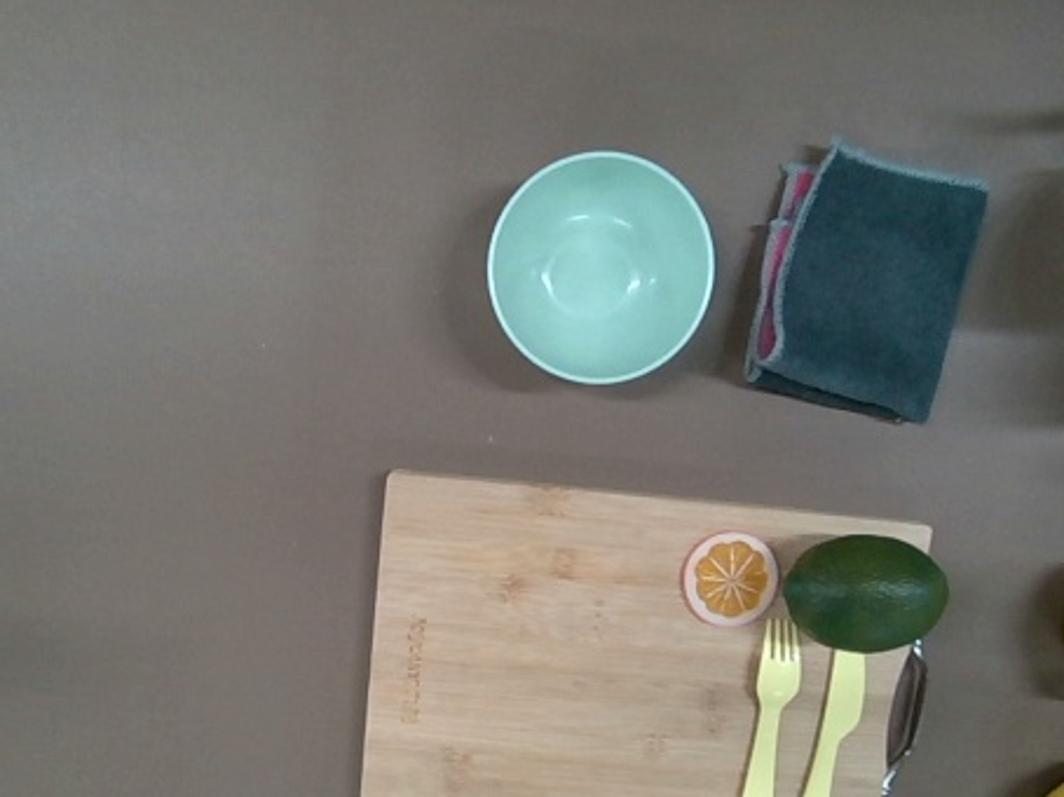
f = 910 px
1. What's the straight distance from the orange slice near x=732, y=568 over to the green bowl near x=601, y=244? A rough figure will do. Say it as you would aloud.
Two hundred four millimetres.
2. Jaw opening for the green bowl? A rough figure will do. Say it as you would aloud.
One hundred twenty millimetres.
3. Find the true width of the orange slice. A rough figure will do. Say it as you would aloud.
Fifty-six millimetres.
